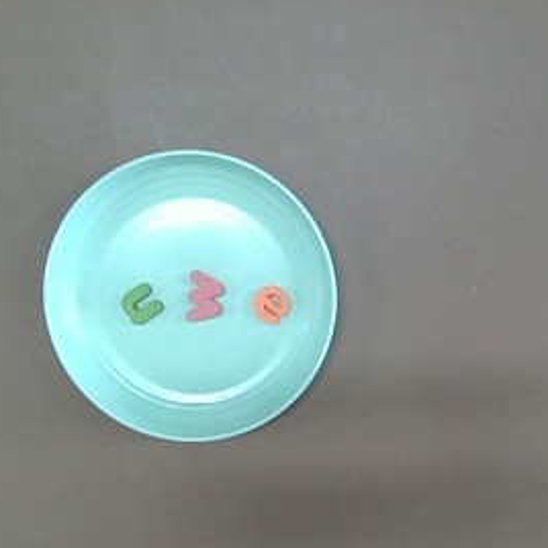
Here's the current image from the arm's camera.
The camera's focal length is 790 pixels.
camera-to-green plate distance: 562 mm
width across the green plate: 201 mm
